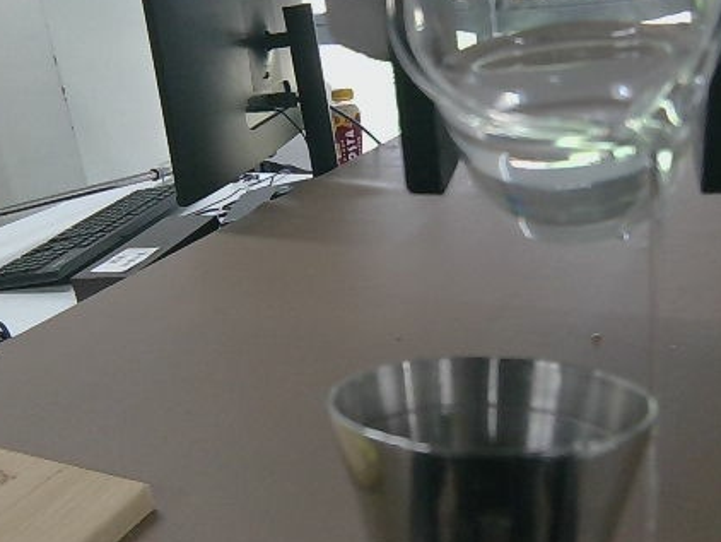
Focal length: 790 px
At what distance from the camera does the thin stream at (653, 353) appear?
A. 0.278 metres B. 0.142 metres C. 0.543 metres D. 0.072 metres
C
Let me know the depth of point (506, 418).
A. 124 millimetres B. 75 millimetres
A
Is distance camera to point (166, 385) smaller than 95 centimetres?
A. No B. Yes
B
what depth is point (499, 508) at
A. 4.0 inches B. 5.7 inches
A
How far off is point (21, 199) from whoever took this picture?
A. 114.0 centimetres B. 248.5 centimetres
B
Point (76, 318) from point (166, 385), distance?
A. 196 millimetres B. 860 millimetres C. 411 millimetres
A
